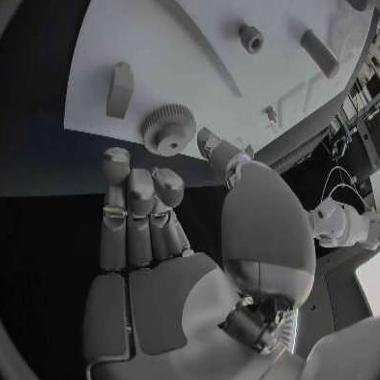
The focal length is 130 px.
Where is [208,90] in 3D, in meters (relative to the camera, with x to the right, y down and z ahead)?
(0.017, -0.077, 0.111)

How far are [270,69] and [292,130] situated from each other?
31.6 centimetres

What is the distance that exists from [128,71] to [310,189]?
3.39 meters

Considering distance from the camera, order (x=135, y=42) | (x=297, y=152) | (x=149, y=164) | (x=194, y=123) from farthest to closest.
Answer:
(x=297, y=152) → (x=149, y=164) → (x=194, y=123) → (x=135, y=42)

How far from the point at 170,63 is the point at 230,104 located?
8.7 centimetres

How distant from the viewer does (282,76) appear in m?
0.11

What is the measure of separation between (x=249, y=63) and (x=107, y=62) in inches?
4.27

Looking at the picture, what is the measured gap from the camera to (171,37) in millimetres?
62

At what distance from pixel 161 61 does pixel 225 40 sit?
0.150ft

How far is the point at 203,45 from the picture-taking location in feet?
0.24

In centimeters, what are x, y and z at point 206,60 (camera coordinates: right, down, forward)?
(1.3, -8.2, 8.3)

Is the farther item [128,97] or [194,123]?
[194,123]

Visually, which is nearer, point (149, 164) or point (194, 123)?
point (194, 123)

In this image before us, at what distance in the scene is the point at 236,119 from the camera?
0.547 ft

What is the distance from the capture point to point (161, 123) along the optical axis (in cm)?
11.5

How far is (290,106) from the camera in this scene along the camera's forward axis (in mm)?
164

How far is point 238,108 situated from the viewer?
0.15 meters

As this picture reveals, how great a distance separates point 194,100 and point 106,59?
8.4cm

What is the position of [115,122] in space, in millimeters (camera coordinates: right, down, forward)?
(-69, -49, 103)

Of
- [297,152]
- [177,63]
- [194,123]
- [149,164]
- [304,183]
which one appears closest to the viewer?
[177,63]

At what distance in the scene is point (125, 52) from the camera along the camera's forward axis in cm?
6.0

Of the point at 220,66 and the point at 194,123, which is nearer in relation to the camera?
the point at 220,66

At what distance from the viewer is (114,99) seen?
2.36 inches
